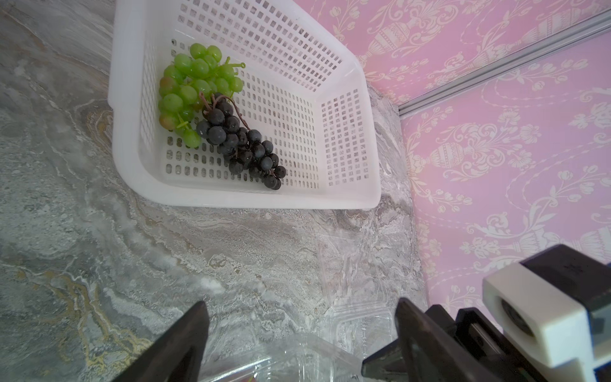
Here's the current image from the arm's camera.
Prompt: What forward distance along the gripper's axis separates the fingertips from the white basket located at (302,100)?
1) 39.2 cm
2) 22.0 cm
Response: 1)

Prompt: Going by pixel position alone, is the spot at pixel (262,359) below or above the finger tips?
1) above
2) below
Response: 2)

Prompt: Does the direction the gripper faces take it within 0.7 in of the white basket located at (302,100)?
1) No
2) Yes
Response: 1)

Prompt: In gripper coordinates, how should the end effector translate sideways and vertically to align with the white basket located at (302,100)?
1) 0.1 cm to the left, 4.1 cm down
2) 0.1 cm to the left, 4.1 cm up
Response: 2)

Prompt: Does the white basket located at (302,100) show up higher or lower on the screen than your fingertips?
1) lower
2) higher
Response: 2)

